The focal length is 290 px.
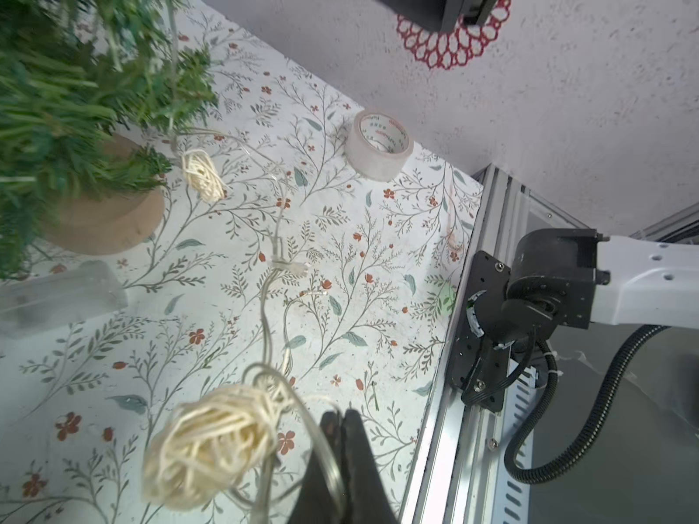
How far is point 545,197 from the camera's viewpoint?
0.568 metres

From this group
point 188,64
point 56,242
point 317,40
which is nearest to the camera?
point 188,64

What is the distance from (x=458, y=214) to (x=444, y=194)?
0.125ft

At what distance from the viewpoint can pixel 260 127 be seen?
1.364ft

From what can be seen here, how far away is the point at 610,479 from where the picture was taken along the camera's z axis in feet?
1.137

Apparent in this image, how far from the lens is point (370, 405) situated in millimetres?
302

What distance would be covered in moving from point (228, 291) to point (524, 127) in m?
0.526

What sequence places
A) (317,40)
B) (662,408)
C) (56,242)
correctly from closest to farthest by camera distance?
(56,242)
(662,408)
(317,40)

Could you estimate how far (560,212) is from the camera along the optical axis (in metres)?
0.566

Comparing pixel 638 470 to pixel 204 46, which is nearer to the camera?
pixel 638 470

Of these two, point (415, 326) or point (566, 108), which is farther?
point (566, 108)

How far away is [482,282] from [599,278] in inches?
6.84

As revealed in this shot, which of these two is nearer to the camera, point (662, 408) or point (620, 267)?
point (620, 267)

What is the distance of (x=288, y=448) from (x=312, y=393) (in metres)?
0.047

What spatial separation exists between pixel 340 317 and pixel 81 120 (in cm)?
25.6

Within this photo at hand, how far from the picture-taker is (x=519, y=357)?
363 millimetres

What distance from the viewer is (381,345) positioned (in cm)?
33.3

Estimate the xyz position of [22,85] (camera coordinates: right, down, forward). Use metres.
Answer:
(-0.148, -0.075, 0.130)

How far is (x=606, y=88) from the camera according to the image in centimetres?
42.4

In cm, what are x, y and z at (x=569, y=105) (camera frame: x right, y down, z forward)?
(34.2, -22.8, 45.5)

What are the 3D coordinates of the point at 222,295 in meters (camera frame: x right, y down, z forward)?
(-0.132, 0.032, 0.303)

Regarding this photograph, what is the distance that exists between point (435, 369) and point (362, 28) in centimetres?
52.6

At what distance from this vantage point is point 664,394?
429mm
